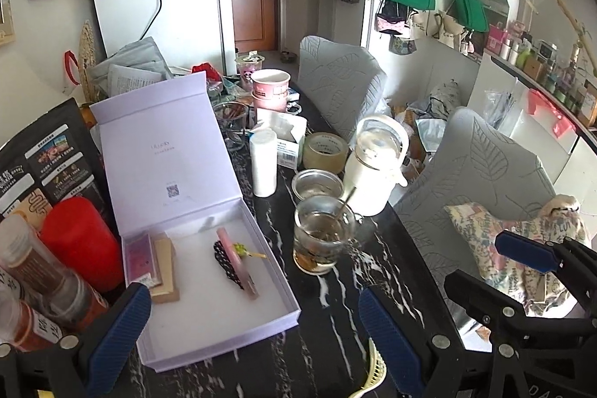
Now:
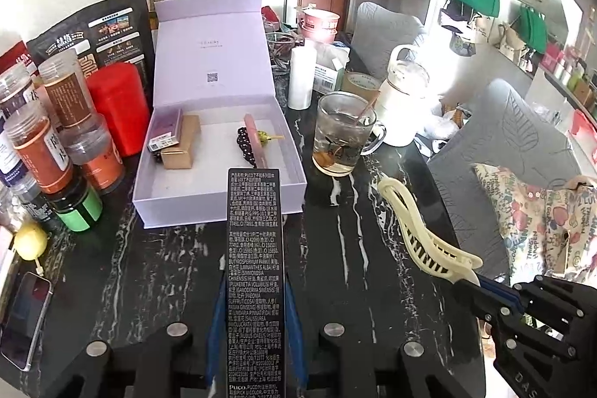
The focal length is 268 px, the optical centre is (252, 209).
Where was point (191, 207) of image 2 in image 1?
[197, 353]
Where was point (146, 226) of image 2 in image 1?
[157, 371]
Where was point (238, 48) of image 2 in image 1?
[192, 148]
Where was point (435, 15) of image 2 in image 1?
[371, 22]
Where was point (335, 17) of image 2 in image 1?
[286, 79]
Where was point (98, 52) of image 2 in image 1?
[45, 186]
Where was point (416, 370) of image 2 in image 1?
on the gripper
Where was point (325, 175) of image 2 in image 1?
[310, 276]
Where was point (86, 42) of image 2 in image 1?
[28, 176]
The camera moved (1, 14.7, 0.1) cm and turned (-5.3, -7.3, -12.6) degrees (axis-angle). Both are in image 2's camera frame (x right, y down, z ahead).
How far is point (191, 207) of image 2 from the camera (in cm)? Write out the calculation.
Same point in image 1: (197, 353)
Lens distortion: too large to triangulate
Depth ~ 33.3 cm
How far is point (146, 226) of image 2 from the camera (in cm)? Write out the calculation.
Same point in image 1: (157, 371)
Lens distortion: too large to triangulate
Depth ~ 35.3 cm
